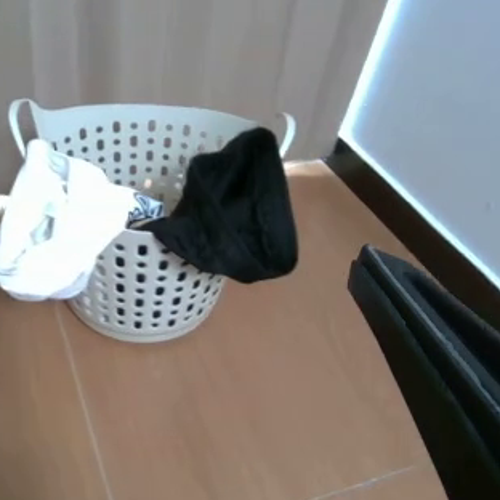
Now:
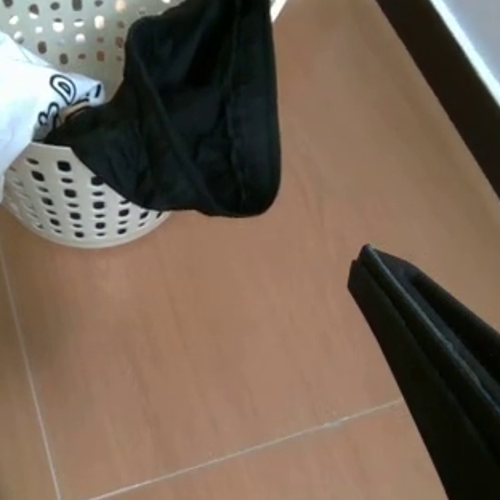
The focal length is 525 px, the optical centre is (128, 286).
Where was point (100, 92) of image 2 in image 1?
[161, 210]
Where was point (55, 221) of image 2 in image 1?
[121, 311]
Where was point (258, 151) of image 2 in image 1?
[281, 232]
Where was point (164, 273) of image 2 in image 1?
[203, 362]
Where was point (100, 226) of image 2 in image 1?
[156, 315]
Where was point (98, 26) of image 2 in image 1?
[146, 185]
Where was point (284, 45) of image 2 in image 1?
hidden
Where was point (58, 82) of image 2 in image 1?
[138, 197]
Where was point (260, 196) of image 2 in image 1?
[285, 261]
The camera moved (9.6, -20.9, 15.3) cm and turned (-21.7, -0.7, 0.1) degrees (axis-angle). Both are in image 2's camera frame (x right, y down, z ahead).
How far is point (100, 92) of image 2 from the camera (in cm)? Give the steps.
Match in image 1: (161, 210)
Lens distortion: small
Without the rotation = (161, 210) rotated by (21.7, 0.7, -0.1) degrees = (172, -17)
Parallax in y = -17 - 92 = -109 px
Pixels from centre = -17 - 286 = -303 px
Depth = (focal length * move down - pixels from centre * move ahead) / parallax = (525 * (-20.9) - (-303) * 15.3) / (-109) = (-10972.5 - (-4635.9)) / (-109) = -6336.6 / (-109) = 58.1 cm
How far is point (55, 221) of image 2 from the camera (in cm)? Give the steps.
Match in image 1: (121, 311)
Lens distortion: small
Without the rotation = (121, 311) rotated by (21.7, 0.7, -0.1) degrees = (127, 106)
Parallax in y = 106 - 221 = -115 px
Pixels from centre = 106 - 286 = -180 px
Depth = (focal length * move down - pixels from centre * move ahead) / parallax = (525 * (-20.9) - (-180) * 15.3) / (-115) = (-10972.5 - (-2754)) / (-115) = -8218.5 / (-115) = 71.5 cm
